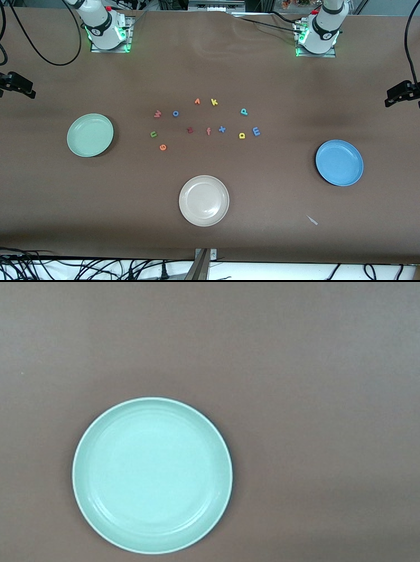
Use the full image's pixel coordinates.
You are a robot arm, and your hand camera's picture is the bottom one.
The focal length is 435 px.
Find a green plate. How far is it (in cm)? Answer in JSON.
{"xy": [153, 475], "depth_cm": 55.8}
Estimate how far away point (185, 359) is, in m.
0.537
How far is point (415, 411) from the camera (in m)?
0.539
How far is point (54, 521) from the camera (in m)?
0.576
